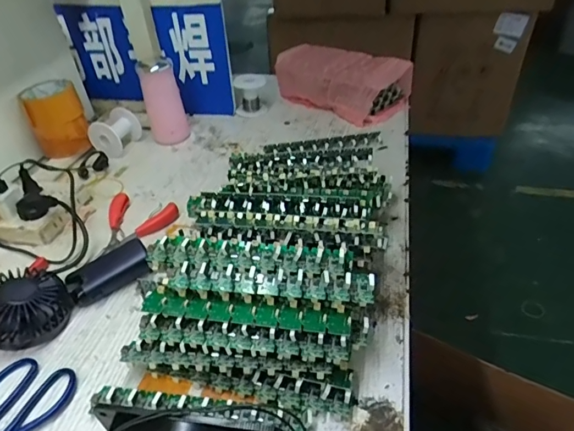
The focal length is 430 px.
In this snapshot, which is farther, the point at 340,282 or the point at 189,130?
the point at 189,130

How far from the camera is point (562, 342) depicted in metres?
1.179

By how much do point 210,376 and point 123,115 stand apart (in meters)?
0.507

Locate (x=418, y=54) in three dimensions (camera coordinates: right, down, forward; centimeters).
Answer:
(40.7, -49.9, 132.5)

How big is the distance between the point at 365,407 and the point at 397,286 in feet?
0.471

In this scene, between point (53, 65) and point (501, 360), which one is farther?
point (501, 360)

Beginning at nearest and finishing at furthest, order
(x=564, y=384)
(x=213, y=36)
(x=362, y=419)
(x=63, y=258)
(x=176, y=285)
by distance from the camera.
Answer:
(x=362, y=419)
(x=176, y=285)
(x=63, y=258)
(x=213, y=36)
(x=564, y=384)

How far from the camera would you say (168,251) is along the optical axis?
433mm

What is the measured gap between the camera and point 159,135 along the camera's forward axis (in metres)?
0.744

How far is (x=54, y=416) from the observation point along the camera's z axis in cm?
38.7

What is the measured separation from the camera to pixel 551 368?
4.000ft

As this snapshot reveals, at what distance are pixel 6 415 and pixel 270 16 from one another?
1397 mm

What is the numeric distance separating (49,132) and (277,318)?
0.519 meters

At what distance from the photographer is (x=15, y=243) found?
56.8 cm

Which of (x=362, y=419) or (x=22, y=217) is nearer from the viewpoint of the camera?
(x=362, y=419)

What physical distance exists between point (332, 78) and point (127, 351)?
1.771 ft

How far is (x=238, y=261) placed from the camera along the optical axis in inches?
16.30

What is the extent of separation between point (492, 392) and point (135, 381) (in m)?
0.731

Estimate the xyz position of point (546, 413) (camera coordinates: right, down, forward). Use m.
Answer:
(0.492, 0.375, 0.814)

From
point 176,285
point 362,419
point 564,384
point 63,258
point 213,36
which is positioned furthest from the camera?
point 564,384

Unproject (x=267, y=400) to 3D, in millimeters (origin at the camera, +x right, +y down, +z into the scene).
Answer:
(-17, 165, 381)

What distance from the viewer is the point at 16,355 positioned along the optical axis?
0.433m

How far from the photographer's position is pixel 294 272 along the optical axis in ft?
1.319
